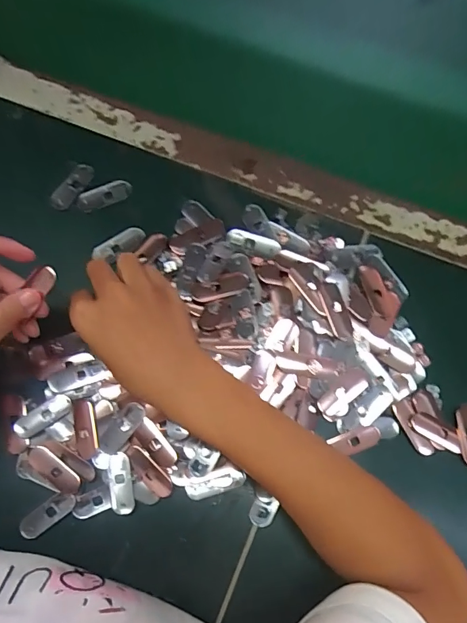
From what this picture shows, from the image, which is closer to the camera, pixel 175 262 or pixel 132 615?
pixel 132 615

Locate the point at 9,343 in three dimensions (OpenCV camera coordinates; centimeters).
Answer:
(-19.0, 3.3, 37.2)

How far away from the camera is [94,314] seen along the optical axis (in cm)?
30.9

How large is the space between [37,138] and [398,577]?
1.569 ft

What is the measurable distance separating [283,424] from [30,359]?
0.228 meters

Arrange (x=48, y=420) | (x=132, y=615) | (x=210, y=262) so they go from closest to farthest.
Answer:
1. (x=132, y=615)
2. (x=48, y=420)
3. (x=210, y=262)

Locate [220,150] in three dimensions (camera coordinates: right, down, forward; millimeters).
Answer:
(-12, -137, 450)

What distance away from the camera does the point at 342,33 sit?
0.545 meters

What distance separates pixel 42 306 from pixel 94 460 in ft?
0.413

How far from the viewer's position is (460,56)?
0.595m

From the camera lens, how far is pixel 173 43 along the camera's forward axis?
0.528 metres

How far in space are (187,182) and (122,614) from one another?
36.3cm

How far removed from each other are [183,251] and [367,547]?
28.6 cm

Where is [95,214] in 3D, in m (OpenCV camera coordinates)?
(-0.126, -0.078, 0.429)

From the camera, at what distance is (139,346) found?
0.301 meters

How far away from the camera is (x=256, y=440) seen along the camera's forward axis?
28.9cm

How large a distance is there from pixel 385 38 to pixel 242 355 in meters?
0.405

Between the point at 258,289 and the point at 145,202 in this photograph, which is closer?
the point at 258,289

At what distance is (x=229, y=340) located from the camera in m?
0.368

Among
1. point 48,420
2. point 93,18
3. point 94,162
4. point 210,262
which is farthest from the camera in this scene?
point 93,18

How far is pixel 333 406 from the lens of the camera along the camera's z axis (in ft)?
1.170

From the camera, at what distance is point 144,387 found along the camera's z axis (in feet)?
0.989
